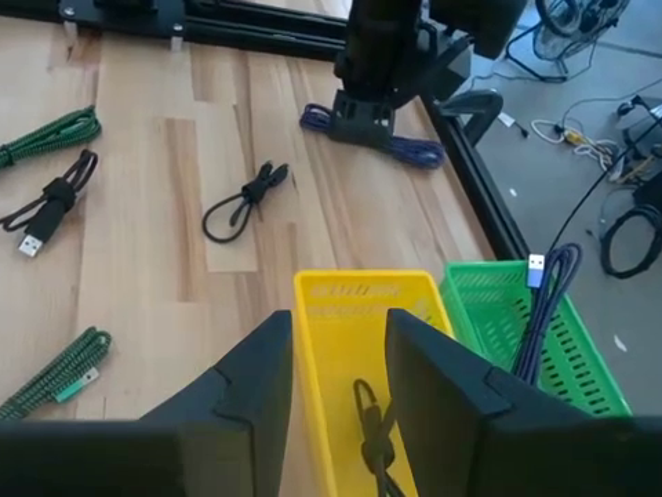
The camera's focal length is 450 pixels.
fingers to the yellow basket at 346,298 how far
9.2 in
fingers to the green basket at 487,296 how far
13.3 in
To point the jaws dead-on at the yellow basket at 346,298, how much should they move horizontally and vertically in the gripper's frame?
right 0.9 in, down 3.9 in
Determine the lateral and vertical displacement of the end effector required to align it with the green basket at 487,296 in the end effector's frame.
right 6.2 in, down 4.9 in
